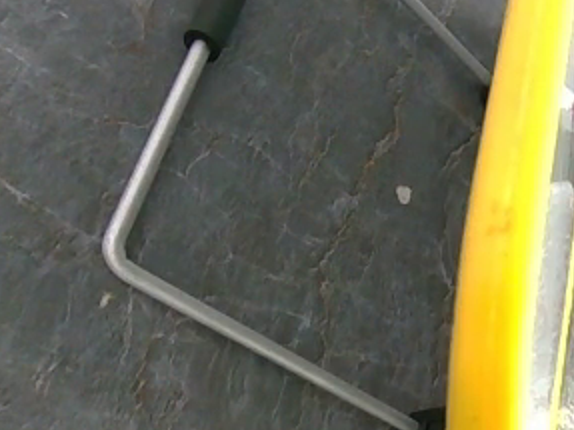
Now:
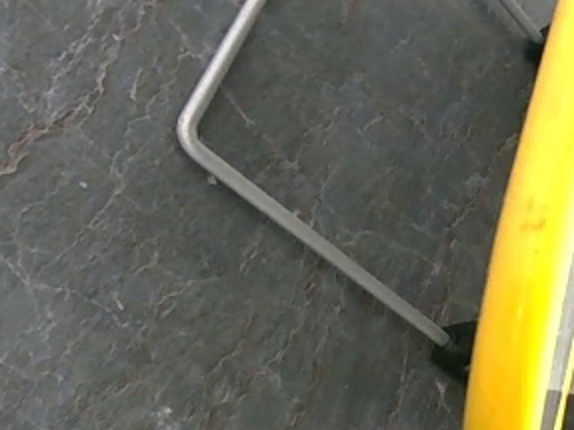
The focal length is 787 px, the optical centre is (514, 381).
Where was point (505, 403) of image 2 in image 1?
moved
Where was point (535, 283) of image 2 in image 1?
moved
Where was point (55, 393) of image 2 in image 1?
out of view
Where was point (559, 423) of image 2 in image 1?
out of view
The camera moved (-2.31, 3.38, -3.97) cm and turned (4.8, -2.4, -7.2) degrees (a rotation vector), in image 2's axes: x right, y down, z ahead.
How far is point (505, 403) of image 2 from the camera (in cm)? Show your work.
In image 1: it moved, so can't triangulate
Depth by eye ≈ 8.6 cm
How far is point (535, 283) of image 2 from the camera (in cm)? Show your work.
In image 1: it moved, so can't triangulate
Depth by eye ≈ 8.5 cm
